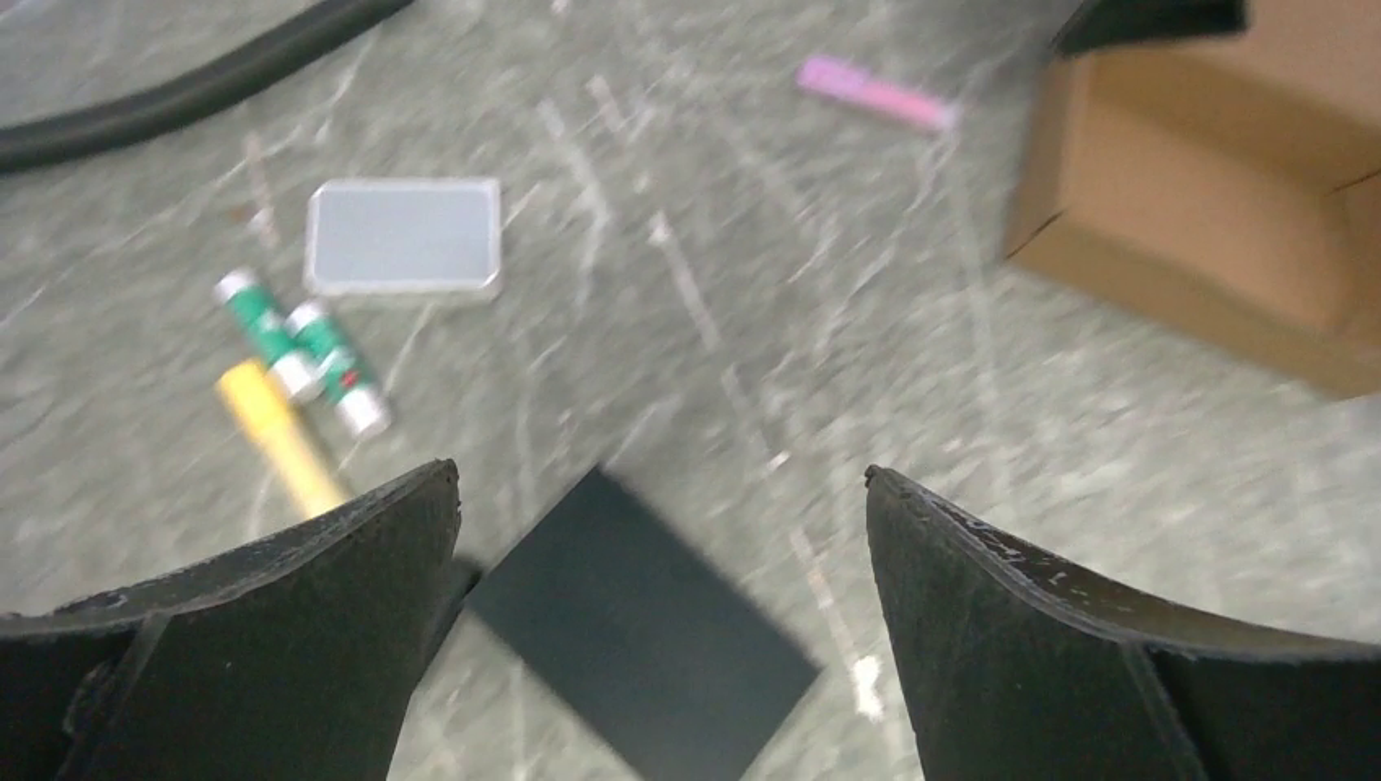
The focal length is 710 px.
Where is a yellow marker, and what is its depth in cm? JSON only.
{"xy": [251, 394], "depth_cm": 36.8}
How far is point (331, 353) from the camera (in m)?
0.379
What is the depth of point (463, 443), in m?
0.394
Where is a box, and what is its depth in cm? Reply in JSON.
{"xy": [1196, 210], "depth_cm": 52.0}
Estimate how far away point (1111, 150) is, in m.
0.526
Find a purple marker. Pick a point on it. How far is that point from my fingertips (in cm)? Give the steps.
Where the fingertips would meet: pixel (659, 477), depth: about 14.9 cm
Purple marker: pixel (826, 77), depth: about 49.5 cm
Forward = object depth - fingertip depth = 49.5 - 14.9 = 34.6 cm
Right of the fingertips: about 10.3 cm
Down from the fingertips: about -24.2 cm
Straight-line distance = sqrt(forward^2 + right^2 + down^2) = sqrt(34.6^2 + 10.3^2 + (-24.2)^2) = 43.5 cm
